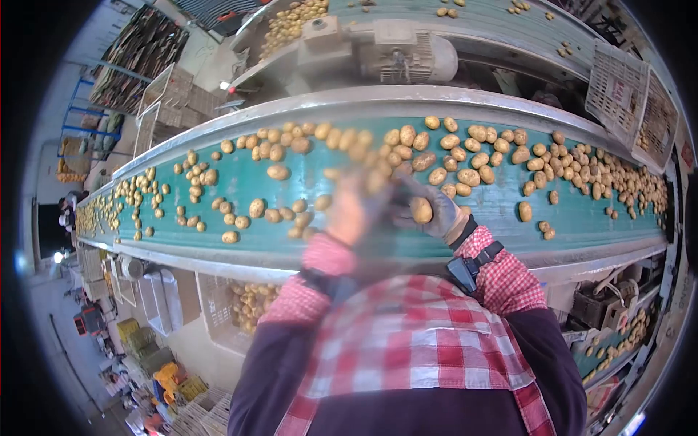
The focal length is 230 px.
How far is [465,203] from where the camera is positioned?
1.667 feet

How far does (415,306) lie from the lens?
0.832 feet

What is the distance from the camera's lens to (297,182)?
0.570 metres

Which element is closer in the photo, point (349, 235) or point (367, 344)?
point (367, 344)

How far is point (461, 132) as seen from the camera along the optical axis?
47.9 centimetres

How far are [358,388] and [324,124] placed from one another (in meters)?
0.545

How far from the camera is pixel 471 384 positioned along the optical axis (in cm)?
14.6

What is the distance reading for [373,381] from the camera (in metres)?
0.169

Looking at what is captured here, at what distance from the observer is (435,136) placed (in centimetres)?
49.8

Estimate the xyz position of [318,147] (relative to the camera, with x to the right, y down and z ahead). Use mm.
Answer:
(-113, -203, 559)

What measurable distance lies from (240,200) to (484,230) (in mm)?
635

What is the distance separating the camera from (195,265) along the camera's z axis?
1.949 ft

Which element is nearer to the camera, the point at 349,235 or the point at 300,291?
the point at 300,291

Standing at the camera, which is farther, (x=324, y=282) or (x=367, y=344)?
(x=324, y=282)

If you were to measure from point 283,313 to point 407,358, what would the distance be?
0.730 ft

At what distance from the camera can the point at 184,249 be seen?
0.615 meters

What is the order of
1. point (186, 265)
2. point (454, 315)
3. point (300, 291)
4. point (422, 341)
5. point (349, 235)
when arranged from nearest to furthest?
point (422, 341) < point (454, 315) < point (300, 291) < point (349, 235) < point (186, 265)

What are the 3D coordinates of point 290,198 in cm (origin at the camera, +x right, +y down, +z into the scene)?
(-19.0, -7.0, 57.5)

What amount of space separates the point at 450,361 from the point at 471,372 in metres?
0.025

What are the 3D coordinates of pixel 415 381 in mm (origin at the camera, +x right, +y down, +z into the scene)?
(48, 142, 162)

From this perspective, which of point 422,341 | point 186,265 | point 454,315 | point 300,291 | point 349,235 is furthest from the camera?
point 186,265

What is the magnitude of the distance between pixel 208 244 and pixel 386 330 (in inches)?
25.98

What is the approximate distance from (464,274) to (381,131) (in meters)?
0.371
